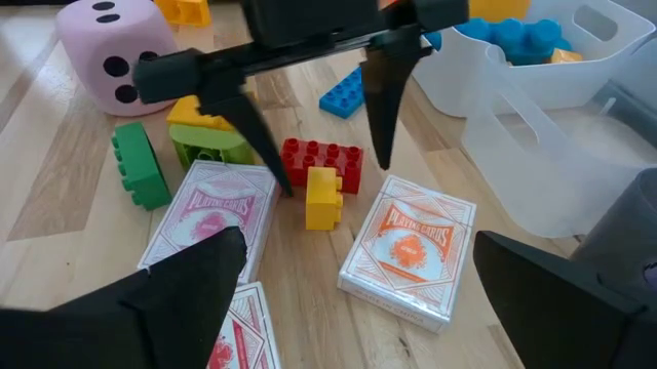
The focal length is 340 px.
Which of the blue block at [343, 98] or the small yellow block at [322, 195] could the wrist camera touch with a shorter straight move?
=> The small yellow block
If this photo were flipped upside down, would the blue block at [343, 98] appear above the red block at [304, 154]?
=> No
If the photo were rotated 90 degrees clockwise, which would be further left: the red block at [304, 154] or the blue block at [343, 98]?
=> The red block
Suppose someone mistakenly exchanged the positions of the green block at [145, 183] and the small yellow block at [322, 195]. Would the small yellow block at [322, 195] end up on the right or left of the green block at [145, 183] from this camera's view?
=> Left
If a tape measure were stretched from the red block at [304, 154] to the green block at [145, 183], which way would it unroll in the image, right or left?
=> Left
